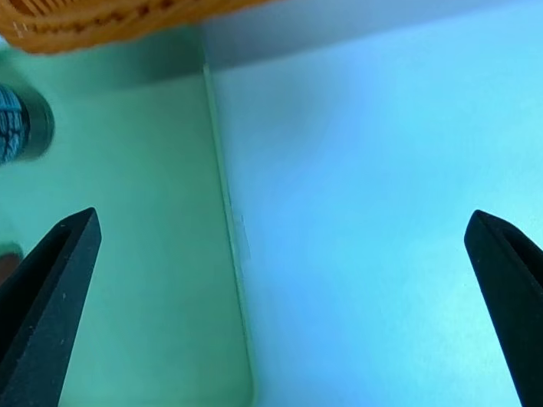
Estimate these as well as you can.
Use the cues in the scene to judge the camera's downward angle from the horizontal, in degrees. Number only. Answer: 79
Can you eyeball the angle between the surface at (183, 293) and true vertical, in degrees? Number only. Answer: 89
